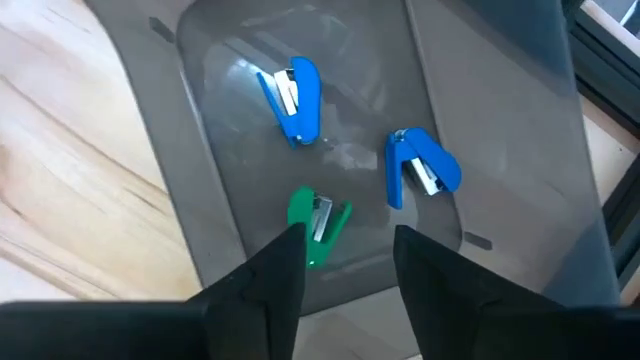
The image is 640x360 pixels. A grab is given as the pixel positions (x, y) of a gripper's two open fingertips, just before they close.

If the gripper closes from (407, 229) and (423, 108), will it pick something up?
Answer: Yes

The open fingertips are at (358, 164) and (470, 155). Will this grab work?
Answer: Yes

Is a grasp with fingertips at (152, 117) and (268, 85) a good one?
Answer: No

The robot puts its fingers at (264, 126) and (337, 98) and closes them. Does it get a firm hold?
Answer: Yes

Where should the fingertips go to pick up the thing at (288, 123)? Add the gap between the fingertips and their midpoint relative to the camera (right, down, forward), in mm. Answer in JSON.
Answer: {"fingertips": [[254, 121], [342, 92]], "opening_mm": 47, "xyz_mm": [-11, -38, 166]}

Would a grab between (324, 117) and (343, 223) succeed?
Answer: No

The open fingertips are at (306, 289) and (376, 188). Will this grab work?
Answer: No

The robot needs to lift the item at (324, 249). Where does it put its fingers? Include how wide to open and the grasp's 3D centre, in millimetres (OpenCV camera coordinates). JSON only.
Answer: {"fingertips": [[244, 183], [379, 247]], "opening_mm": 79, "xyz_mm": [-3, 18, 171]}

